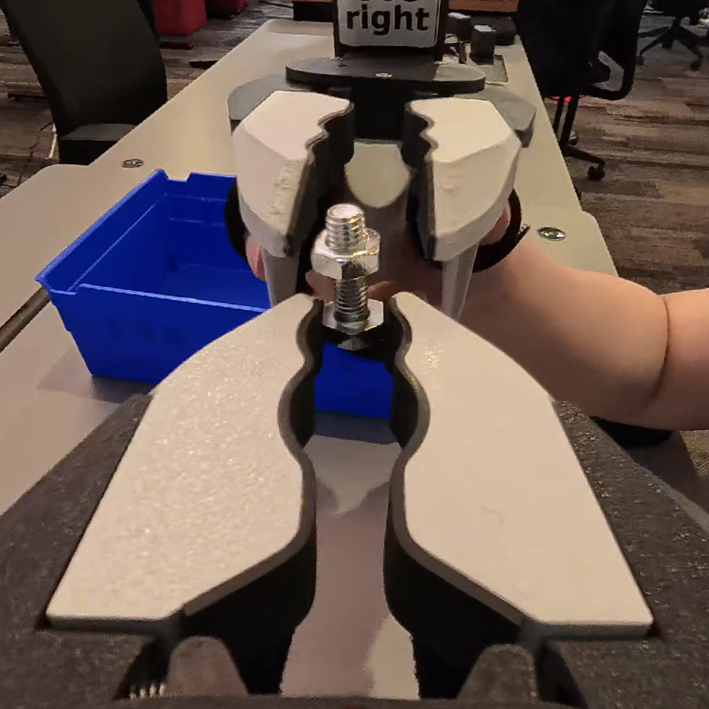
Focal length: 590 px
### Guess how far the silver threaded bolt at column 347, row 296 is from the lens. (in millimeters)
123

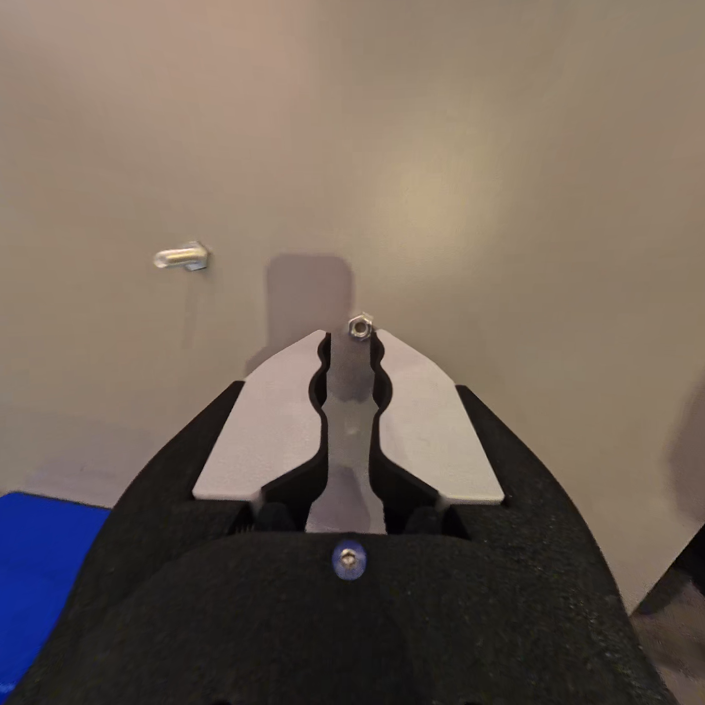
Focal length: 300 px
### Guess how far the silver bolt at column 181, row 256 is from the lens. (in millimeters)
148

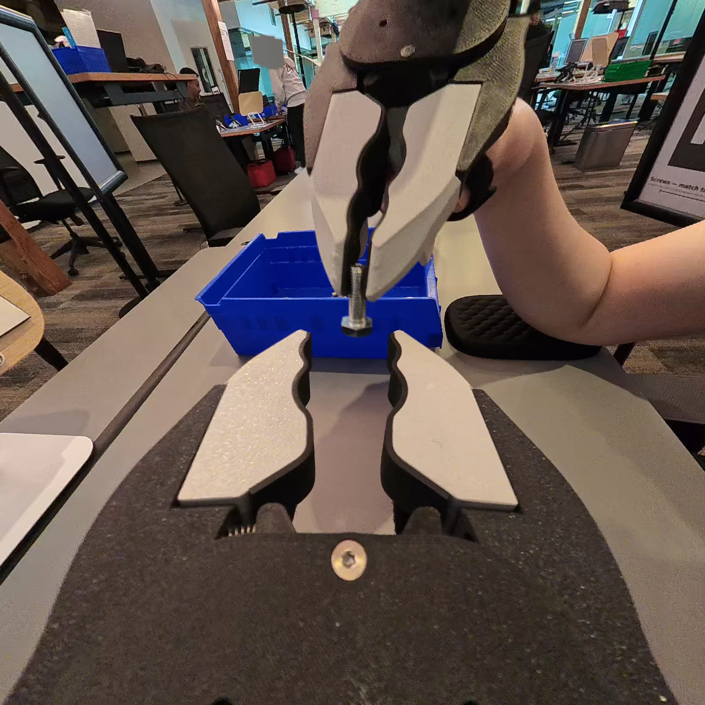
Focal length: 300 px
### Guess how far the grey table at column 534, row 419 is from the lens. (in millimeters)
304

